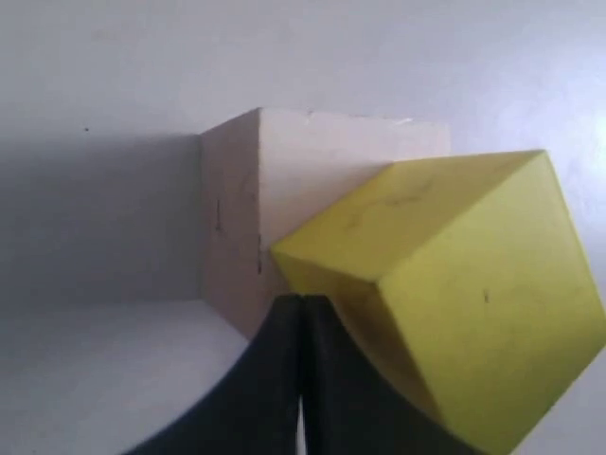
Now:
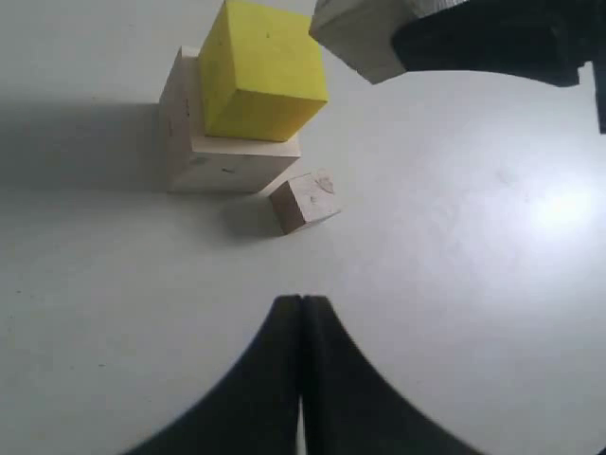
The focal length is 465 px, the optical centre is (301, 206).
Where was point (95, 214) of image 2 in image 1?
[79, 350]
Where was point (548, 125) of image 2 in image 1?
out of view
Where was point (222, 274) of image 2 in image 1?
hidden
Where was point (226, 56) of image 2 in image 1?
[384, 252]
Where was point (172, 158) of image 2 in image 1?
[217, 274]
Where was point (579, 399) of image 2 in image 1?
out of view
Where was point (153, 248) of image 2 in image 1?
[173, 396]
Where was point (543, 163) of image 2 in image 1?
out of view
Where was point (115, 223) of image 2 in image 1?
[112, 361]
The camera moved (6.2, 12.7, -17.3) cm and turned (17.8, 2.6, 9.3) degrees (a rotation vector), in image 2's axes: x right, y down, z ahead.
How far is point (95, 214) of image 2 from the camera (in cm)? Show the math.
In image 1: (79, 350)
Lens distortion: small
With the camera's turn undone = (79, 350) rotated by (-17.8, -2.6, -9.3) degrees = (54, 584)
Disparity in y = 584 − 214 = 370 px
Pixels from centre = 584 − 206 = 378 px
Depth = (focal length × move down − pixels from centre × move ahead) ÷ disparity = (465 × 12.7 − 378 × (-17.3)) ÷ 370 = (5905.5 − (-6539.4)) ÷ 370 = 12444.9 ÷ 370 = 33.6 cm
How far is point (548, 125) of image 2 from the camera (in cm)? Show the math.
In image 1: out of view, so can't triangulate
Estimated depth ≈ 63.6 cm
